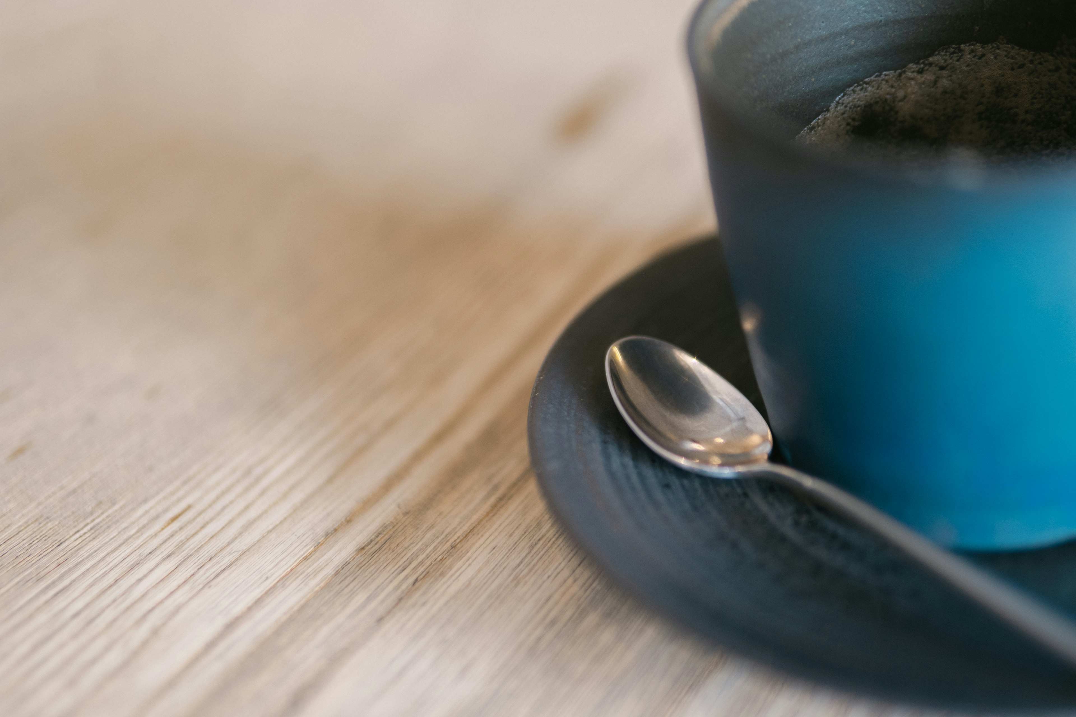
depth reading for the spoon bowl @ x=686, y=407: 264 mm
